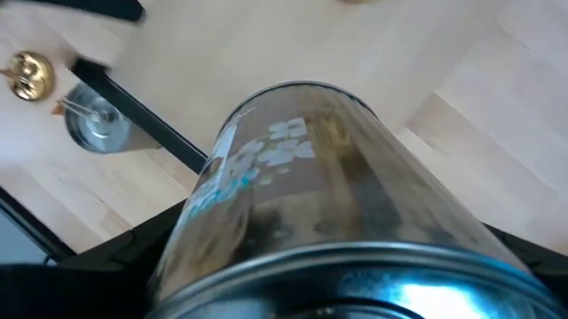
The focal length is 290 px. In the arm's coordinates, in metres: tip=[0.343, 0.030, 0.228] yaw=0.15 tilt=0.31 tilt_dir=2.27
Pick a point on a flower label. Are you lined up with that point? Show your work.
Flower label: pixel (277, 160)
Going straight down, the gripper lands at: (310, 206)
Gap right in the picture: about -0.006 m
Gap up in the picture: about 0.021 m
Picture right, in the arm's axes = (cos(yaw), sin(yaw)) = (cos(0.15), sin(0.15)) = (0.989, 0.149)
Picture up, in the arm's axes = (-sin(yaw), cos(yaw)) = (-0.149, 0.989)
Move = gap right * picture right + gap up * picture up = -0.006 * (0.989, 0.149) + 0.021 * (-0.149, 0.989) = (-0.009, 0.020) m
New position = tip + move = (0.343, 0.030) + (-0.009, 0.020) = (0.334, 0.050) m
Distance to move = sqrt((-0.009)^2 + 0.020^2) = 0.022 m
Lined up (within 0.02 m)? 0.022 >= 0.02, so no
